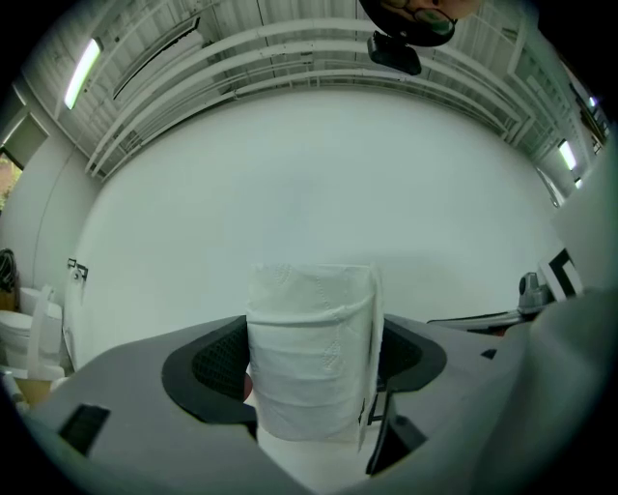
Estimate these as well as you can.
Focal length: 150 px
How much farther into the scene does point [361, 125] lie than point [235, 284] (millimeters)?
210 millimeters.
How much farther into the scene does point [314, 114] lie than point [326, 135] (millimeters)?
98 millimeters.
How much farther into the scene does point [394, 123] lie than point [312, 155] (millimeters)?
63 millimeters.
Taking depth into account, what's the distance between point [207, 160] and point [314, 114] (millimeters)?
540 millimeters.
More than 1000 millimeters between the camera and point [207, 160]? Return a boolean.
False
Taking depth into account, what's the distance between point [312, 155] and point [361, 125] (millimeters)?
314 millimeters.
